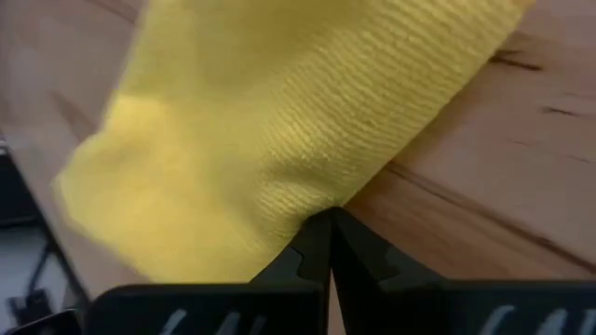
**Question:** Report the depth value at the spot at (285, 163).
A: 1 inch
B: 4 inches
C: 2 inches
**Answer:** B: 4 inches

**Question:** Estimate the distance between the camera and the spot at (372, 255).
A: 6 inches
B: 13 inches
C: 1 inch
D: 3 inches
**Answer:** D: 3 inches

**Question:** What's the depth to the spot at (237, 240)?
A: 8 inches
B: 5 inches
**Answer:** B: 5 inches

